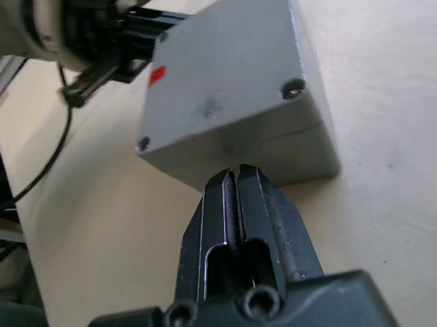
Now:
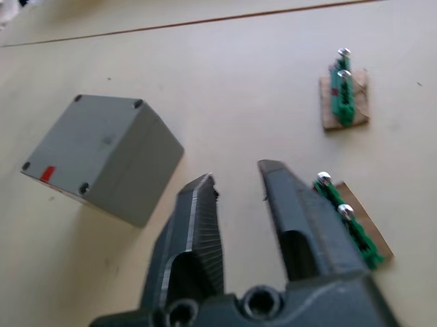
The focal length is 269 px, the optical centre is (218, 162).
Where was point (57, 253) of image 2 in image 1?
hidden
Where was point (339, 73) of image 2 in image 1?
out of view
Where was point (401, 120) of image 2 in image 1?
out of view
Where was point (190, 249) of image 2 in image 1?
on the gripper
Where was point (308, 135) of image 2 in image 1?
out of view
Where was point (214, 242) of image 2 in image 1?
on the gripper
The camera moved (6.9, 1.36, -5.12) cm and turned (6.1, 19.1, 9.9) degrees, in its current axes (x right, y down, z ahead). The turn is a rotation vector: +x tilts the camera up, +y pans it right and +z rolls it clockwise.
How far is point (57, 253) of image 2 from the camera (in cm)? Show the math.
Same point in image 1: hidden, so can't triangulate
Estimated depth ≈ 20.9 cm
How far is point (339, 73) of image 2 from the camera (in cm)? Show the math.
Same point in image 1: out of view, so can't triangulate
Estimated depth ≈ 16.5 cm
